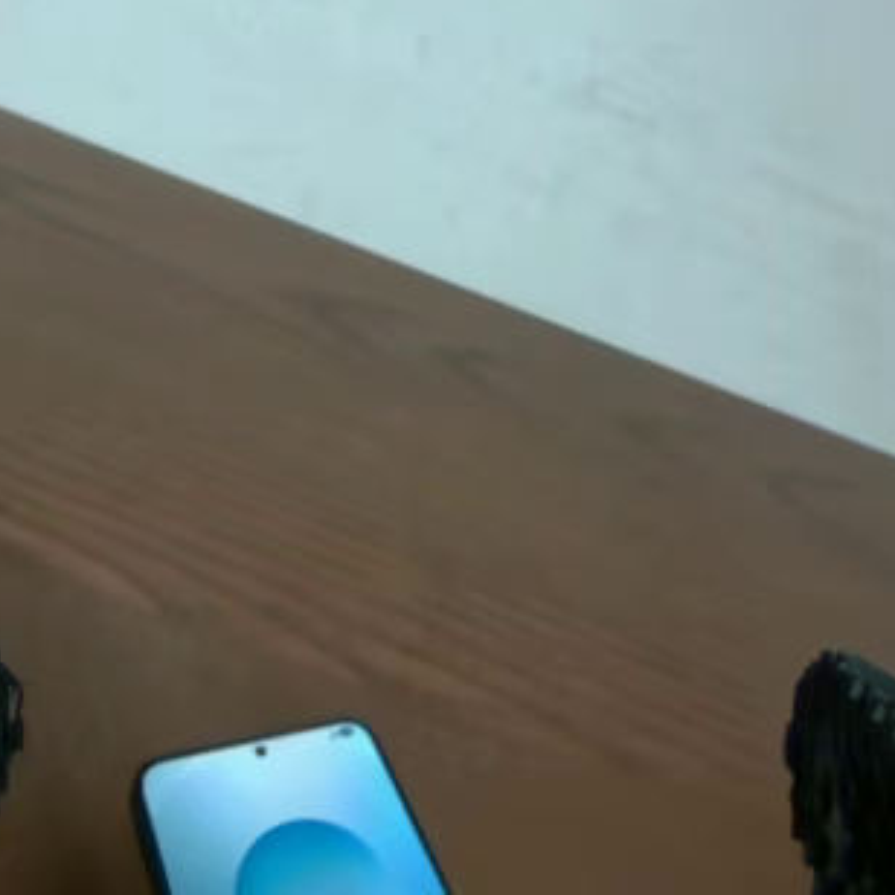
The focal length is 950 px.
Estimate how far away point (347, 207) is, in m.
0.61
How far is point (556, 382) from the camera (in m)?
0.56
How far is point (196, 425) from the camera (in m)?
0.40
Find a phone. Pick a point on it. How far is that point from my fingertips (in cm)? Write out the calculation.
Where the fingertips would meet: at (392, 706), depth ≈ 9.5 cm
Phone: at (274, 817), depth ≈ 25.6 cm
Ahead = object depth − fingertip depth = 25.6 − 9.5 = 16.1 cm
Right of the fingertips ≈ -3.4 cm
Down from the fingertips ≈ 8.7 cm
Straight-line distance = √(ahead² + right² + down²) = √(16.1² + (-3.4)² + 8.7²) = 18.6 cm
